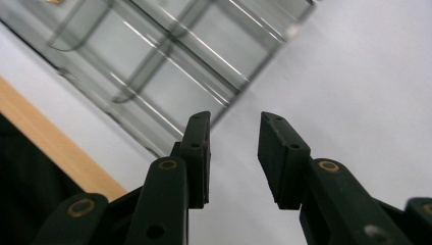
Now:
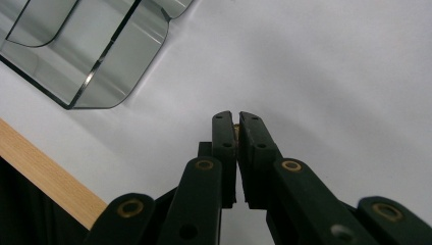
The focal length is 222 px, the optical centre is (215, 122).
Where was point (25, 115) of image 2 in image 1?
[106, 152]
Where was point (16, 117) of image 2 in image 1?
[98, 153]
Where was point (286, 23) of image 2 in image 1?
[325, 101]
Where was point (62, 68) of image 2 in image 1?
[141, 117]
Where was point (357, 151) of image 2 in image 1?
hidden
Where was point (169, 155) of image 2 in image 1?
[223, 194]
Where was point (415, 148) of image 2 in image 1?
hidden
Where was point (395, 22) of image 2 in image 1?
[406, 109]
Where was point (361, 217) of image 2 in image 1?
on the gripper
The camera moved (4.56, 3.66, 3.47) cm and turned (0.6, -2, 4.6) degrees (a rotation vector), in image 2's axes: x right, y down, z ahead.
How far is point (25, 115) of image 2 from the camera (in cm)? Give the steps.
Same point in image 1: (106, 152)
Lens distortion: small
Without the rotation = (106, 152) rotated by (-0.6, 2, -4.6) degrees = (118, 162)
Parallax in x = 118 − 25 = 93 px
Pixels from centre = 118 − 215 = -97 px
Depth = (focal length × move right − pixels from centre × move ahead) ÷ parallax = (222 × 4.56 − (-97) × 3.47) ÷ 93 = (1012.32 − (-336.59)) ÷ 93 = 1348.91 ÷ 93 = 14.5 cm
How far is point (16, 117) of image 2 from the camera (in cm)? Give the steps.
Same point in image 1: (98, 153)
Lens distortion: small
Without the rotation = (98, 153) rotated by (-0.6, 2, -4.6) degrees = (110, 164)
Parallax in x = 110 − 16 = 94 px
Pixels from centre = 110 − 215 = -105 px
Depth = (focal length × move right − pixels from centre × move ahead) ÷ parallax = (222 × 4.56 − (-105) × 3.47) ÷ 94 = (1012.32 − (-364.35)) ÷ 94 = 1376.67 ÷ 94 = 14.6 cm
